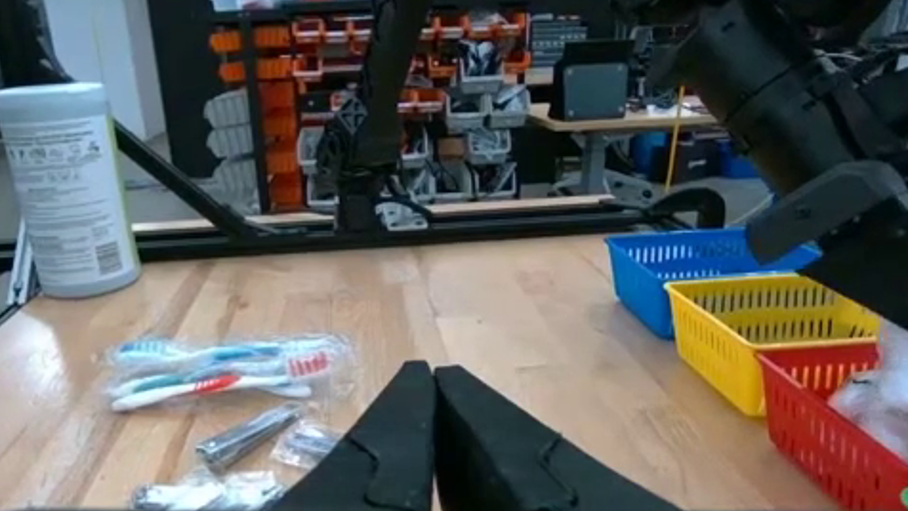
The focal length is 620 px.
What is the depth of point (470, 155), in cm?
231.2
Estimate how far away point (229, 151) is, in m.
2.819
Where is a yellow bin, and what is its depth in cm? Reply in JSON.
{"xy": [742, 315], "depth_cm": 46.3}
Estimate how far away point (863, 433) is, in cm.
28.2
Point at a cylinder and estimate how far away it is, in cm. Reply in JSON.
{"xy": [56, 124], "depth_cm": 58.3}
